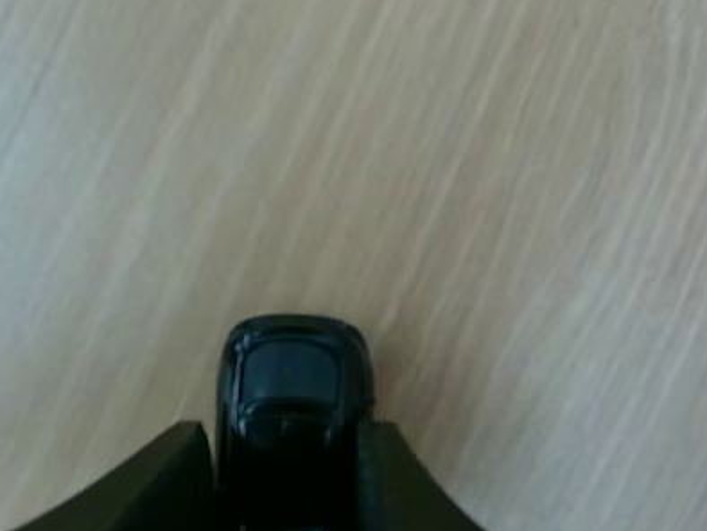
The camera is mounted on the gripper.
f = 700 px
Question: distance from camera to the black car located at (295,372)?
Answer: 0.114 meters

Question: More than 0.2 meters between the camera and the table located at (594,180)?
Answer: no

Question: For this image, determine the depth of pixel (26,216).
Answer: 0.139 meters

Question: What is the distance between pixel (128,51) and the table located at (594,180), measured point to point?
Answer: 0.097 meters

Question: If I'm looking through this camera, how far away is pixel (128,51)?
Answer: 0.139 meters

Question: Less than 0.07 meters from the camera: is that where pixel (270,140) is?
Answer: no

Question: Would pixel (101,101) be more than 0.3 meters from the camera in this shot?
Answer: no

